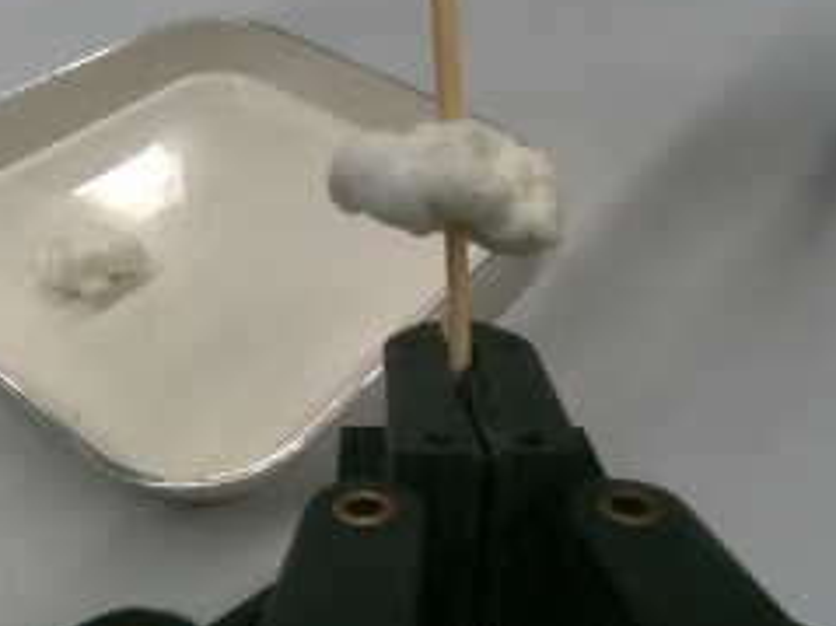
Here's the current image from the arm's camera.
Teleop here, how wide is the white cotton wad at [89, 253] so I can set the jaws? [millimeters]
23 millimeters.

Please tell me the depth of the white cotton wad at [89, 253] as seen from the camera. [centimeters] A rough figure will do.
19 centimeters.

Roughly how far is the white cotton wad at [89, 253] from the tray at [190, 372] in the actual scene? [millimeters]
39 millimeters.

